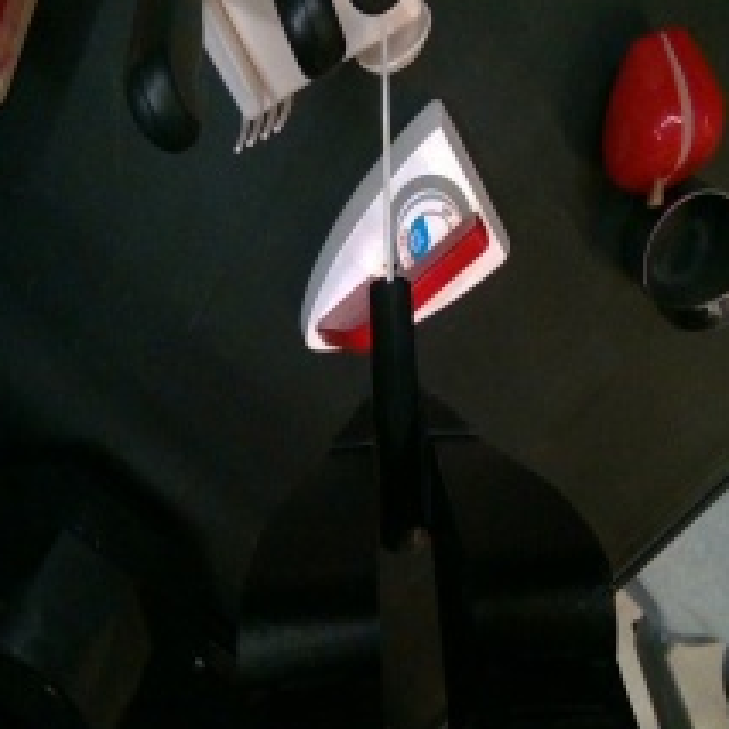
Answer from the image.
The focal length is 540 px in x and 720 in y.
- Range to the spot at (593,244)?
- 0.306 meters
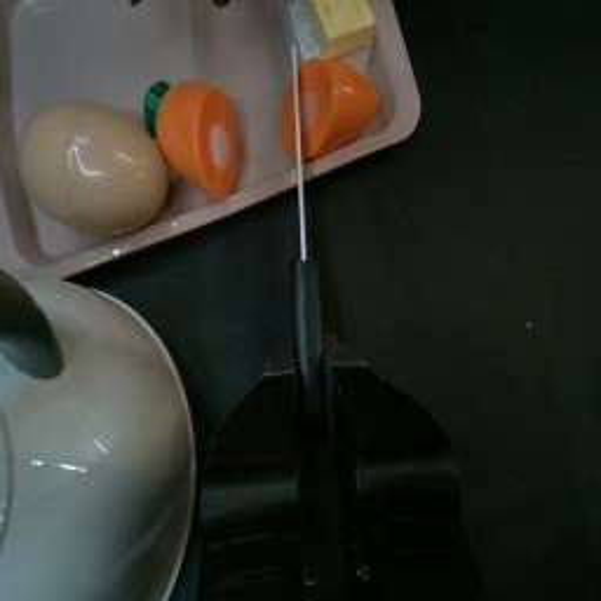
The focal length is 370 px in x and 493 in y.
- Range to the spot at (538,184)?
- 0.195 meters
